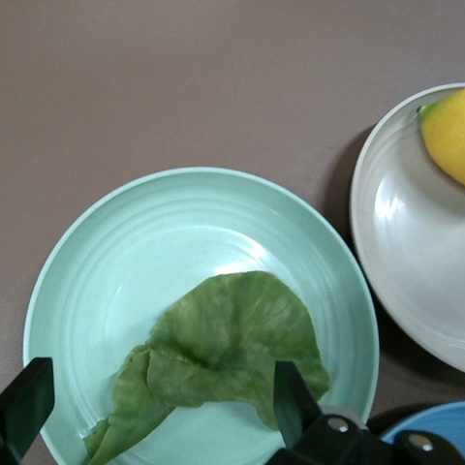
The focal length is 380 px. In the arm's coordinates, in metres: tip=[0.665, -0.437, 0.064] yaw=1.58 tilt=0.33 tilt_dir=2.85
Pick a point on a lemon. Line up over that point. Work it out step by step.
Lemon: at (457, 125)
Where the gripper would land: (161, 366)
Error right in the picture ≈ 0.184 m
Error up in the picture ≈ 0.140 m
Picture right, in the arm's axes = (cos(yaw), sin(yaw)) = (cos(1.58), sin(1.58)) = (-0.009, 1.000)
Picture up, in the arm's axes = (-sin(yaw), cos(yaw)) = (-1.000, -0.009)
Move = error right × picture right + error up × picture up = 0.184 × (-0.009, 1.000) + 0.140 × (-1.000, -0.009) = (-0.142, 0.183) m
Target = tip + move = (0.665, -0.437) + (-0.142, 0.183) = (0.523, -0.254) m
Distance to move = √((-0.142)² + 0.183²) = 0.232 m
Lined up already (within 0.02 m)? 0.232 ≥ 0.02, so no
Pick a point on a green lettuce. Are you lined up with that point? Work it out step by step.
Green lettuce: at (214, 348)
Where the gripper would land: (161, 366)
Error right in the picture ≈ 0.031 m
Error up in the picture ≈ 0.009 m
Picture right, in the arm's axes = (cos(yaw), sin(yaw)) = (cos(1.58), sin(1.58)) = (-0.009, 1.000)
Picture up, in the arm's axes = (-sin(yaw), cos(yaw)) = (-1.000, -0.009)
Move = error right × picture right + error up × picture up = 0.031 × (-0.009, 1.000) + 0.009 × (-1.000, -0.009) = (-0.009, 0.031) m
Target = tip + move = (0.665, -0.437) + (-0.009, 0.031) = (0.656, -0.406) m
Distance to move = √((-0.009)² + 0.031²) = 0.032 m
Lined up (within 0.02 m)? 0.032 ≥ 0.02, so no
